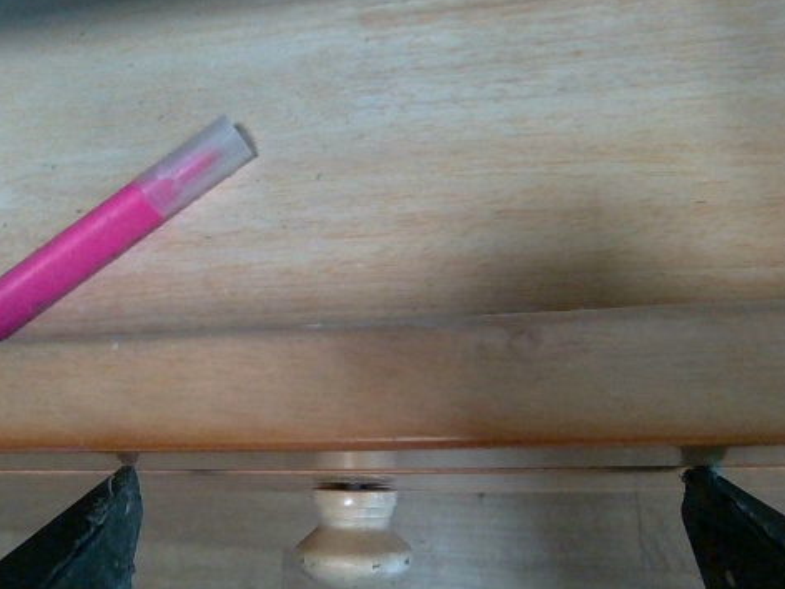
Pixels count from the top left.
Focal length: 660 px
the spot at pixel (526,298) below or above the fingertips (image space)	above
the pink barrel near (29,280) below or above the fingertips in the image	above
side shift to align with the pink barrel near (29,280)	left 107 mm
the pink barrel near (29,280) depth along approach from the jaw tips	111 mm
